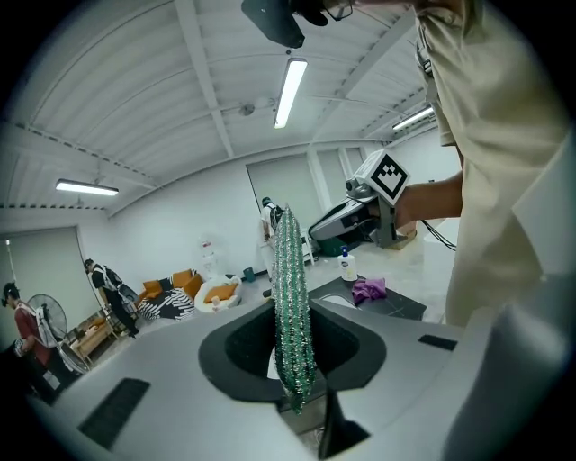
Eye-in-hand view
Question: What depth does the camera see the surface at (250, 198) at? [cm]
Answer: About 285.6 centimeters

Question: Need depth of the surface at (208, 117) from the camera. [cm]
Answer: About 150.8 centimeters

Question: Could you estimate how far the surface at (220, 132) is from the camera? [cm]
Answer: About 195.8 centimeters

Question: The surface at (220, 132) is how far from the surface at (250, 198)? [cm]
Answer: About 143.3 centimeters

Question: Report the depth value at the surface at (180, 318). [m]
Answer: About 1.685 meters

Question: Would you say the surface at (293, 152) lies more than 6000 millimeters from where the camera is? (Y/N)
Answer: N

